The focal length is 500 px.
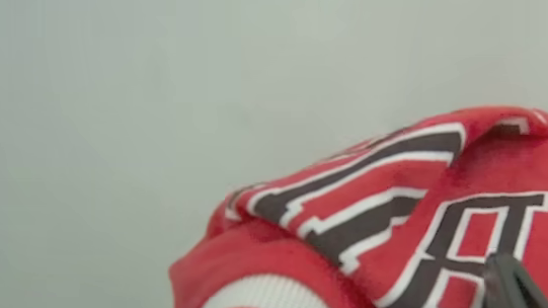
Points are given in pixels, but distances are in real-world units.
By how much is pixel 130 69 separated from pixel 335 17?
0.276 m

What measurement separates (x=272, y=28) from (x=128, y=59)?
0.578ft

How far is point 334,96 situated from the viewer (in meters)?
0.727

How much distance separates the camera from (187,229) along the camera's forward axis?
2.149ft

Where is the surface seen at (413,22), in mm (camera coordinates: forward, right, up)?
(768, 215, 202)

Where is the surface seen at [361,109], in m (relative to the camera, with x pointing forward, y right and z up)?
(0.769, 0.135, 0.068)

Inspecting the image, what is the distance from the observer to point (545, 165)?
0.153 meters

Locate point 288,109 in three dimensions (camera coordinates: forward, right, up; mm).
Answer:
(686, 21, 58)

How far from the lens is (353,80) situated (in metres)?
0.737

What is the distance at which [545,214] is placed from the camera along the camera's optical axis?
13.2cm

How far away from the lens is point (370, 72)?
751mm

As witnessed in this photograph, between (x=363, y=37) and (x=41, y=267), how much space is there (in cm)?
49.4

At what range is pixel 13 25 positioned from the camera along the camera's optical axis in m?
0.480

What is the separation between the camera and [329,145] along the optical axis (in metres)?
0.757

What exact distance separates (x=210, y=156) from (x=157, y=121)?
8.2 centimetres

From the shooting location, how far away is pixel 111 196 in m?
0.582

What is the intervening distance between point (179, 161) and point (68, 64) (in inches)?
6.23
